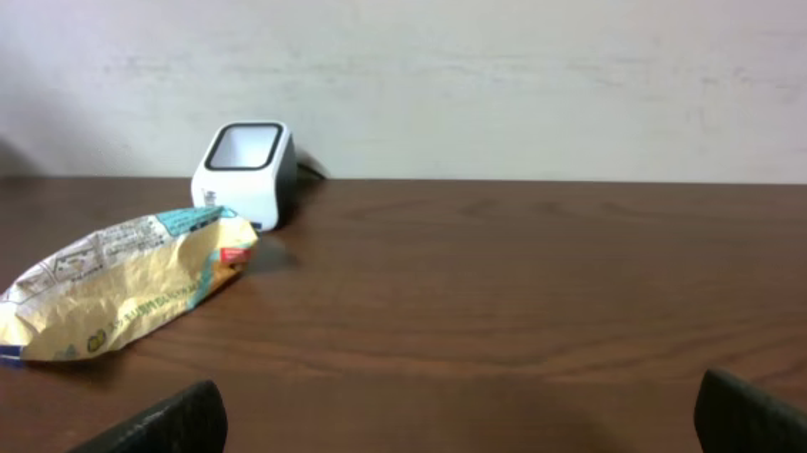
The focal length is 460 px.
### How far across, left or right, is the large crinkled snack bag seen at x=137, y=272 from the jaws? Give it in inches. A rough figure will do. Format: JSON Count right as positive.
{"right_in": -9}

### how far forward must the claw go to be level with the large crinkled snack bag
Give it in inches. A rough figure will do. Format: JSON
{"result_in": 9}

